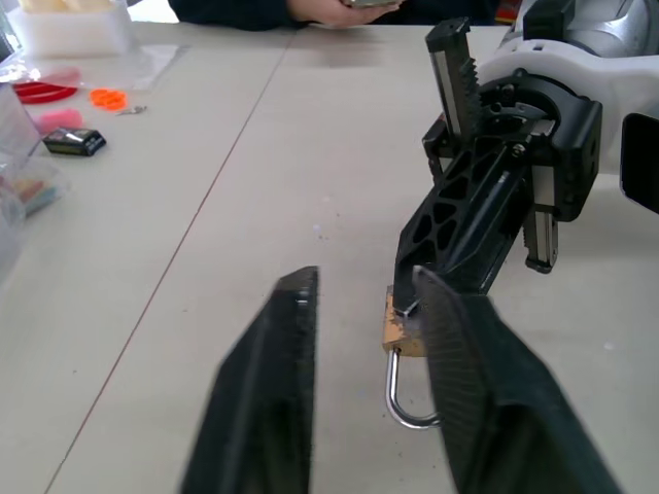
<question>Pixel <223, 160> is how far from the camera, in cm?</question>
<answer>37.1 centimeters</answer>
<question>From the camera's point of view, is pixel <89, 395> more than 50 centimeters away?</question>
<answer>nope</answer>
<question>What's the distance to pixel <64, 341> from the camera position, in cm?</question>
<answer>23.4 centimeters</answer>
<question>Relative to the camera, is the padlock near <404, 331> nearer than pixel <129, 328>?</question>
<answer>yep</answer>
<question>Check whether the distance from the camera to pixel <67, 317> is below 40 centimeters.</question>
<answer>yep</answer>
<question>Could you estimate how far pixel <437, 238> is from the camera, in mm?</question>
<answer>124 millimeters</answer>
